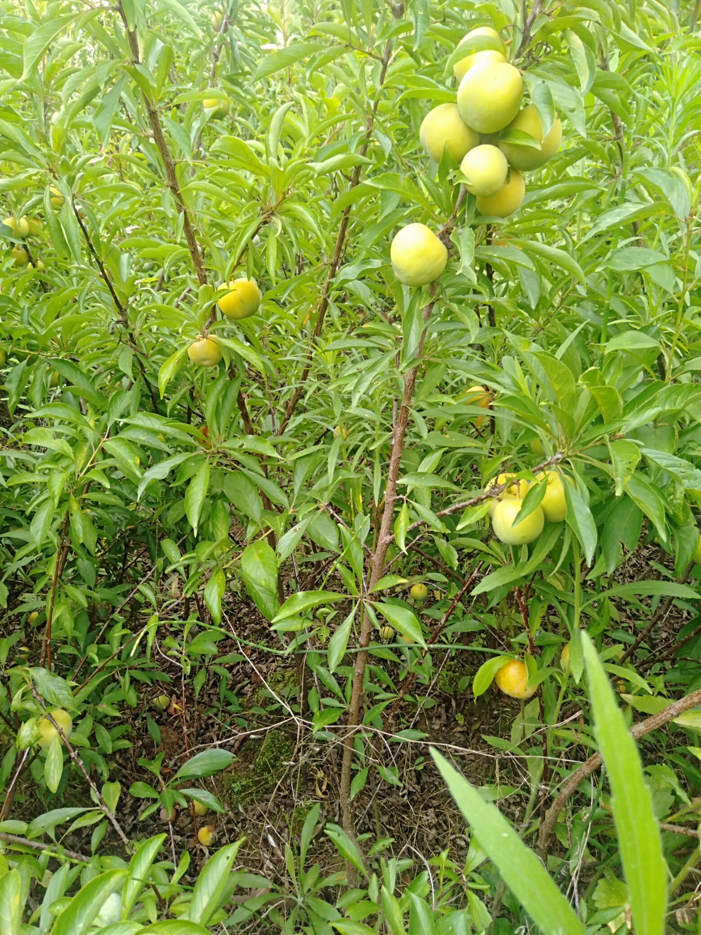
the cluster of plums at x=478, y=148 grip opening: 3.3 inches
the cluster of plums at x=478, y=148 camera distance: 18.1 inches
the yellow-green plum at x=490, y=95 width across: 1.9 inches
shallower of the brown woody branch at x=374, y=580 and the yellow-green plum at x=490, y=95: the yellow-green plum
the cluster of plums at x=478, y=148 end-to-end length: 6.6 inches
